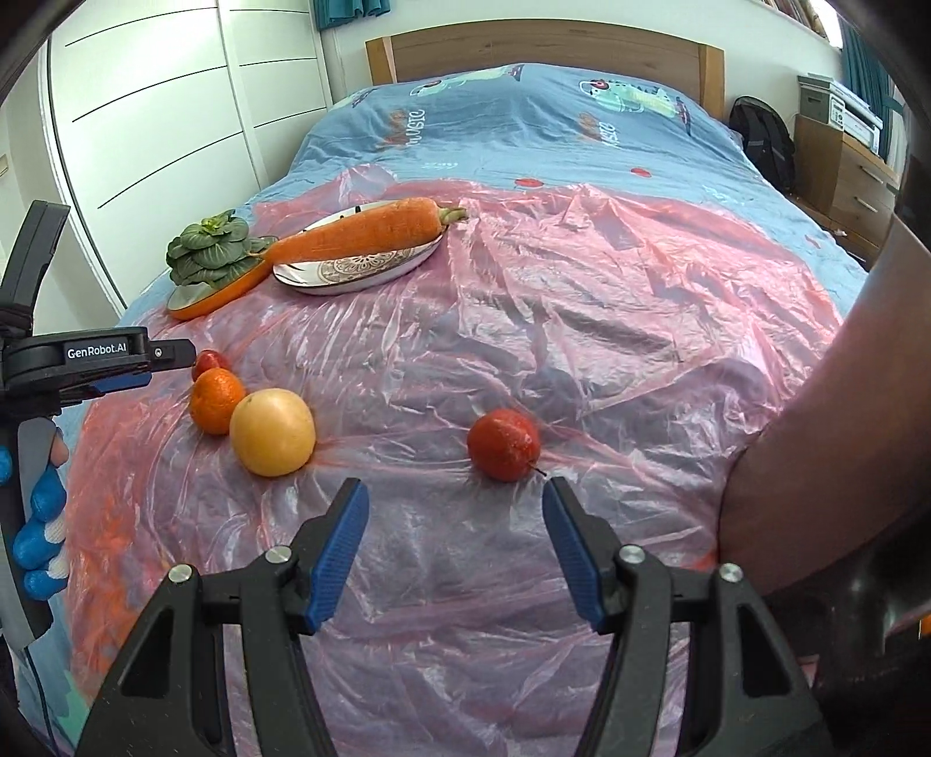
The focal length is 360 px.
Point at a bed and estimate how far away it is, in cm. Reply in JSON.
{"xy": [523, 117], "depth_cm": 71.3}
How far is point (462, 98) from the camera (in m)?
0.761
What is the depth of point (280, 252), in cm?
31.6
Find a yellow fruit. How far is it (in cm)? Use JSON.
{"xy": [273, 432], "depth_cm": 16.9}
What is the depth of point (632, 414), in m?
0.166
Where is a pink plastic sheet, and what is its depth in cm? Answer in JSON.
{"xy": [582, 325], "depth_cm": 20.7}
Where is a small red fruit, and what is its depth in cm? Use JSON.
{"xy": [504, 444], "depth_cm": 15.0}
